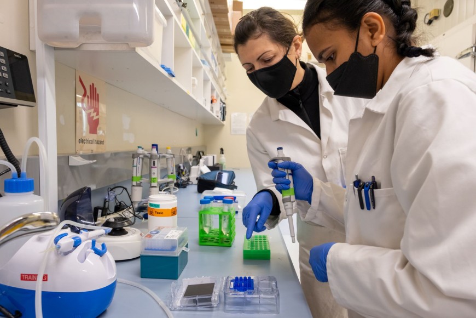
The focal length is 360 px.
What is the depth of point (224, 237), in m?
1.105
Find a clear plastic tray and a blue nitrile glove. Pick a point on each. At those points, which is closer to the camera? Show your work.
Clear plastic tray: pixel (195, 294), depth ≈ 76.6 cm
Blue nitrile glove: pixel (256, 210), depth ≈ 107.9 cm
Comparison: 76.6 < 107.9
Closer to the camera: clear plastic tray
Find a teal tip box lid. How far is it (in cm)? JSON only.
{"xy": [164, 241], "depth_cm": 87.6}
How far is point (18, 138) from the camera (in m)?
0.968
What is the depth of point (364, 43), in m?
0.781
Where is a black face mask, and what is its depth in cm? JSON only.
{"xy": [356, 75], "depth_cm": 81.9}
